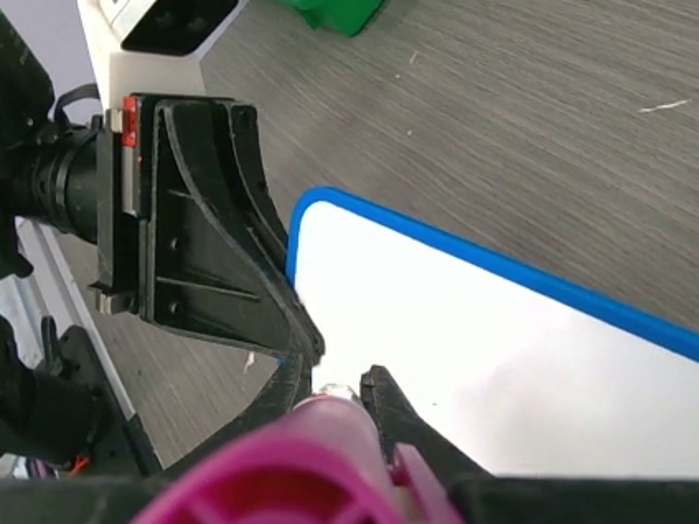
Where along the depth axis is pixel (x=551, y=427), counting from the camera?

Approximately 19.3 cm

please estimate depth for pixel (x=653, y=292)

Approximately 30.7 cm

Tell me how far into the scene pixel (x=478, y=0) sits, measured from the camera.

Approximately 46.0 cm

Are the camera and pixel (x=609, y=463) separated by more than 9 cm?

Yes

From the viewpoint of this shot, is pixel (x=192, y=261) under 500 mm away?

Yes

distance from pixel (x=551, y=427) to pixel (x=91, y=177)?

Approximately 22.5 cm

